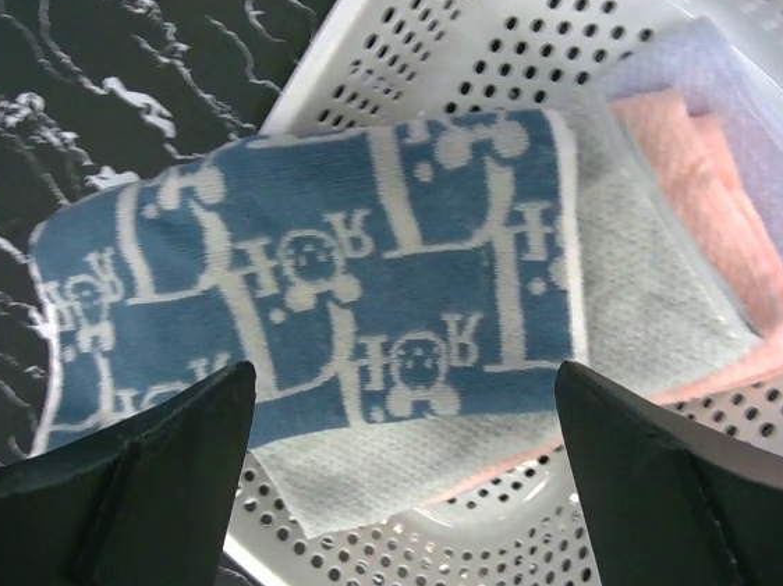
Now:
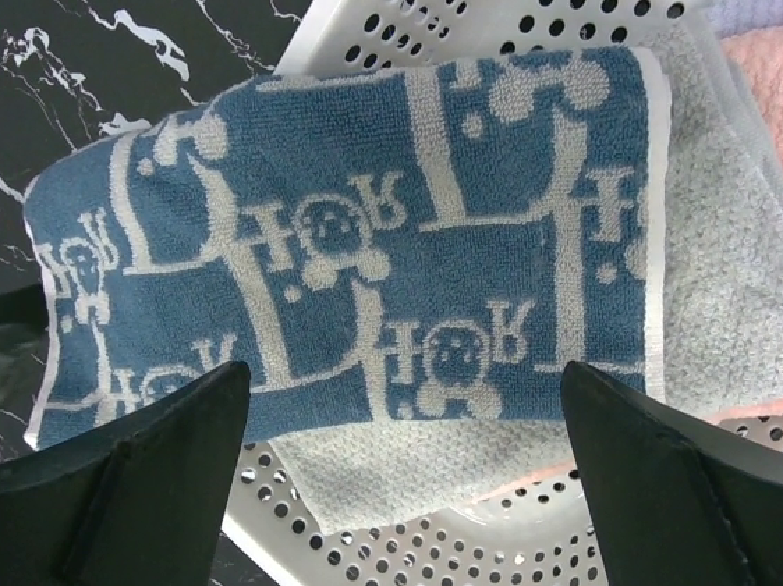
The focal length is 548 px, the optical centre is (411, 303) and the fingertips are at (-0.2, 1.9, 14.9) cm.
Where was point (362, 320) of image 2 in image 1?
[338, 337]
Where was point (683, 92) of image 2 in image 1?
[586, 142]
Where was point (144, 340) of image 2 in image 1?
[146, 361]
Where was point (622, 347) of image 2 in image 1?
[554, 347]
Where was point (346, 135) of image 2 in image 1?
[322, 181]
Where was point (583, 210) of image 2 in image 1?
[515, 236]
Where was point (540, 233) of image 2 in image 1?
[482, 255]
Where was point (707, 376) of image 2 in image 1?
[625, 369]
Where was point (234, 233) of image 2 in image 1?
[229, 264]
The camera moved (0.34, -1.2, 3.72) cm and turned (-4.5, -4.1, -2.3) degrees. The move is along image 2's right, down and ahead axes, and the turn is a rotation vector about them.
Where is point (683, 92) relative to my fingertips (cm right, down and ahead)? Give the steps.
Same point in image 1: (586, 142)
Lens distortion: small
With the camera's turn undone = (586, 142) rotated by (4.5, 4.1, 2.3) degrees = (643, 97)
Shift in x = 643 − 683 = -40 px
Pixels from centre = 643 − 411 = 232 px
Depth = (focal length × move right − pixels from centre × move ahead) / shift = (548 × 0.34 − 232 × 3.72) / (-40) = (186.32 − 863.04) / (-40) = -676.72 / (-40) = 16.9 cm
Right of the camera = (x − centre x) × depth / focal length = (683 − 411) × 16.9 / 548 = 8.4 cm
Down from the camera = (y − centre y) × depth / focal length = (92 − 303) × 16.9 / 548 = -6.5 cm
From the fingertips = (right, down, depth) − fingertips = (8.4, -6.5, 16.9) − (-0.2, 1.9, 14.9) = (8.6, -8.4, 2.0) cm
Would closing now pinch that exact spot? no
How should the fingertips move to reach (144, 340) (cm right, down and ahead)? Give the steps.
Same point in image 1: (146, 361)
Lens distortion: small
With the camera's turn undone = (146, 361) rotated by (4.5, 4.1, 2.3) degrees = (193, 307)
Shift in x = 193 − 144 = 49 px
Pixels from centre = 193 − 411 = -218 px
Depth = (focal length × move right − pixels from centre × move ahead) / shift = (548 × 0.34 − (-218) × 3.72) / 49 = (186.32 − (-810.96)) / 49 = 997.28 / 49 = 20.4 cm
Right of the camera = (x − centre x) × depth / focal length = (144 − 411) × 20.4 / 548 = -9.9 cm
Down from the camera = (y − centre y) × depth / focal length = (340 − 303) × 20.4 / 548 = 1.4 cm
From the fingertips = (right, down, depth) − fingertips = (-9.9, 1.4, 20.4) − (-0.2, 1.9, 14.9) = (-9.7, -0.5, 5.5) cm
Would closing now pinch that exact spot? no
